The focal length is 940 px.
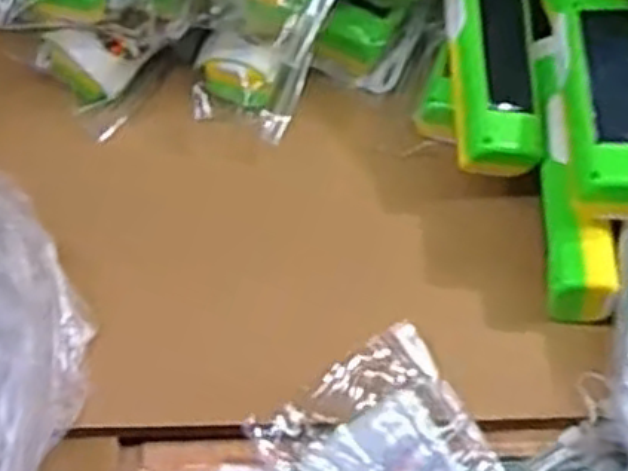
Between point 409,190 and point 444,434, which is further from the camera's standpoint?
point 409,190

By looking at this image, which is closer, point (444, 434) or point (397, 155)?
point (444, 434)

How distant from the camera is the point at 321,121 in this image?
2.008 ft

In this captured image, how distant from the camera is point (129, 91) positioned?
0.604 metres

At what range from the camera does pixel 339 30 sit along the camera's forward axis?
2.075 feet

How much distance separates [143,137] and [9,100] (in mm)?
100

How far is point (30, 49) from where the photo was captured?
62.4 cm

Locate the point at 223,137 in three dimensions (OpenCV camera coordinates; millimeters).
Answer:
(-58, -61, 599)

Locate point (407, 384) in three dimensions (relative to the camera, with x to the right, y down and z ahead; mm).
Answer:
(48, 79, 505)

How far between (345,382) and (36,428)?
0.539 ft

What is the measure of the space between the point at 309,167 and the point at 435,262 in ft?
0.322

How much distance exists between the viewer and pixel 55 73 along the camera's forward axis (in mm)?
616

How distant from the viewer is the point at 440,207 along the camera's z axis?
1.924ft

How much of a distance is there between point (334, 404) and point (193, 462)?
82 mm

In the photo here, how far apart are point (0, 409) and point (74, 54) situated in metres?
0.247

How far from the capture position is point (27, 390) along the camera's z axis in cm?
47.3

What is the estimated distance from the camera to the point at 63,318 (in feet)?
1.643

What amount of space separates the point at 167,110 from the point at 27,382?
210mm

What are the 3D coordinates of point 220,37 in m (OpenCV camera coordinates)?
(-0.062, -0.127, 0.621)

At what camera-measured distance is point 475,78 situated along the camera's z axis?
1.833 ft
